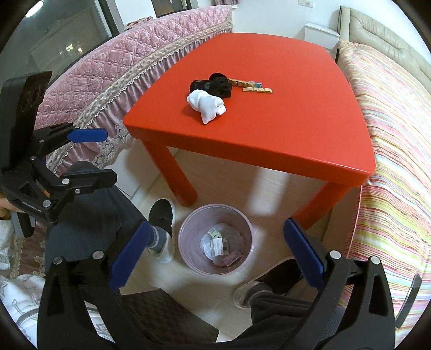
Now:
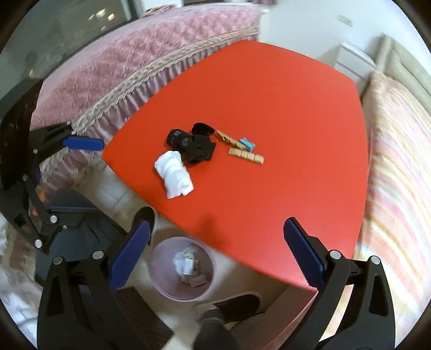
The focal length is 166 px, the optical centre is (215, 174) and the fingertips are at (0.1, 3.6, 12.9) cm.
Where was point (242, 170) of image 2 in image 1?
[258, 99]
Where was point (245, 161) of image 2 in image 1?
[258, 93]
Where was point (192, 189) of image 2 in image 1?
[225, 111]
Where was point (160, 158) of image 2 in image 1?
[191, 94]
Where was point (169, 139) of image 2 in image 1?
[192, 86]
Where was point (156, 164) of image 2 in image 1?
[189, 97]
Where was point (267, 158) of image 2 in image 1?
[274, 89]
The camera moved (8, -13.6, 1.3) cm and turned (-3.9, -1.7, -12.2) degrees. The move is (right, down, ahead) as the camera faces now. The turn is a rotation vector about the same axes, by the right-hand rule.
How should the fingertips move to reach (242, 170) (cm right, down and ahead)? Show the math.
Same point in image 1: (258, 99)
Lens distortion: too large to triangulate
Estimated depth ≈ 26.0 cm
Right of the camera = (x − centre x) × depth / focal length = (242 − 215) × 26.0 / 166 = 4.2 cm
Down from the camera = (y − centre y) × depth / focal length = (170 − 174) × 26.0 / 166 = -0.6 cm
Offset = (right, down, depth) − fingertips = (4.2, -0.6, 26.0) − (0.1, 3.6, 12.9) = (4.1, -4.2, 13.1) cm
Between the fingers? no
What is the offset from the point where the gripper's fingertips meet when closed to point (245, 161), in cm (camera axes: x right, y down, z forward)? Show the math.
Same point in image 1: (258, 93)
Lens distortion: too large to triangulate
Estimated depth ≈ 26.7 cm
Right of the camera = (x − centre x) × depth / focal length = (245 − 215) × 26.7 / 166 = 4.8 cm
Down from the camera = (y − centre y) × depth / focal length = (161 − 174) × 26.7 / 166 = -2.1 cm
Offset = (right, down, depth) − fingertips = (4.8, -2.1, 26.7) − (0.1, 3.6, 12.9) = (4.7, -5.7, 13.8) cm
Between the fingers? no
